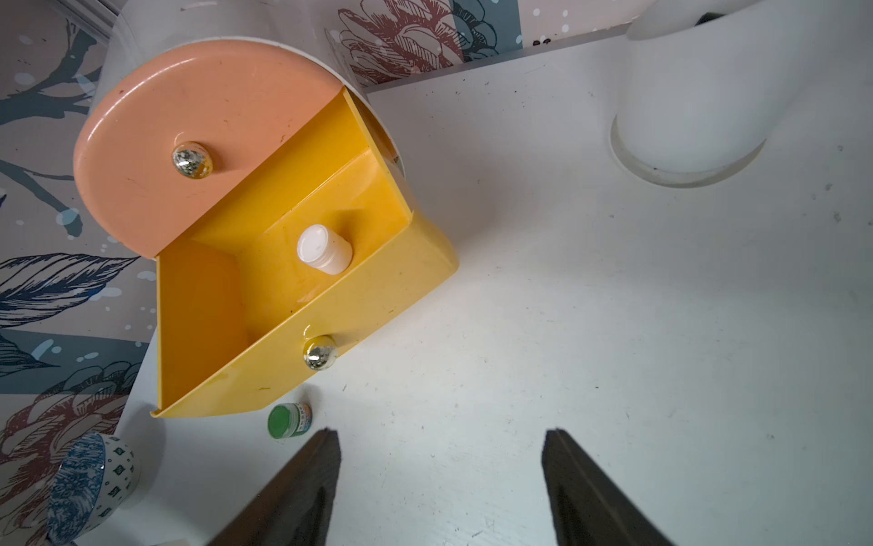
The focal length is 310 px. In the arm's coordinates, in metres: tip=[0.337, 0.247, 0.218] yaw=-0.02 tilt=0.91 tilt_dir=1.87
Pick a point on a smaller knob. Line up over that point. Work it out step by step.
Smaller knob: pixel (192, 160)
Going straight down, the gripper lands at: (525, 417)
Error right in the picture: about -0.177 m
Error up in the picture: about 0.150 m
Picture right, in the arm's axes = (cos(yaw), sin(yaw)) = (cos(-0.02), sin(-0.02)) = (1.000, -0.020)
Picture up, in the arm's axes = (-sin(yaw), cos(yaw)) = (0.020, 1.000)
Move = error right * picture right + error up * picture up = -0.177 * (1.000, -0.020) + 0.150 * (0.020, 1.000) = (-0.174, 0.154) m
Goal = tip + move = (0.337, 0.247) + (-0.174, 0.154) = (0.163, 0.401) m
Distance to move = sqrt((-0.174)^2 + 0.154^2) = 0.232 m
Lined up before the move (within 0.02 m)? 0.232 >= 0.02, so no
